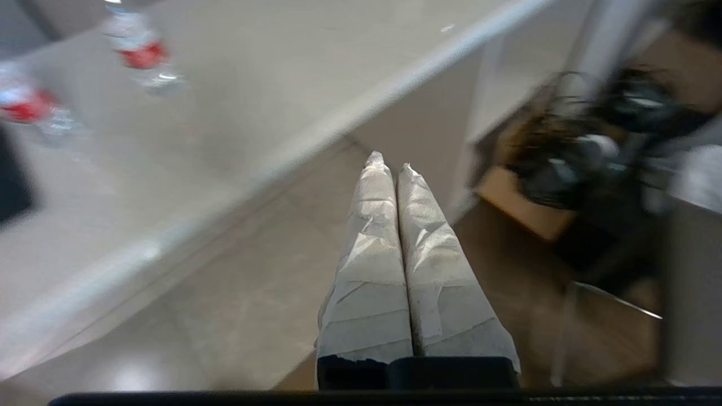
1. Which is farther away in this picture, the spot at (x=325, y=184) or the spot at (x=615, y=149)?
A: the spot at (x=615, y=149)
B: the spot at (x=325, y=184)
B
2. Estimate the distance from the camera to the spot at (x=48, y=137).
A: 92.9cm
B: 55.9cm
B
3. the depth at the spot at (x=222, y=292)?
A: 189.5cm
B: 89.8cm
C: 130.4cm
D: 275.3cm
C
4. What is the depth value of the spot at (x=386, y=36)?
A: 16.5cm
B: 70.7cm
C: 34.1cm
B
5. Depth reading at the spot at (x=119, y=177)?
A: 52.3cm
B: 106.5cm
A
